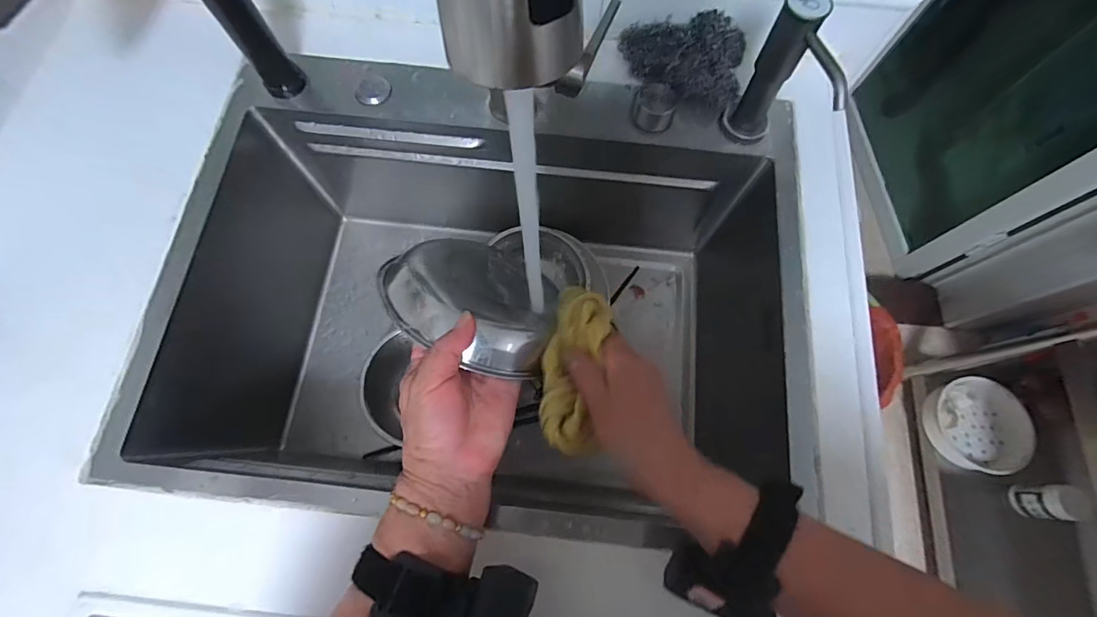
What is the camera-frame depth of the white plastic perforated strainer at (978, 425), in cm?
111.2
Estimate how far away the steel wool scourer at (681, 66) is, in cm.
47.0
